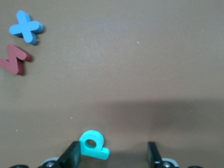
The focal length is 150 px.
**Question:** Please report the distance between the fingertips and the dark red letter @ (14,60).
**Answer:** 136 millimeters

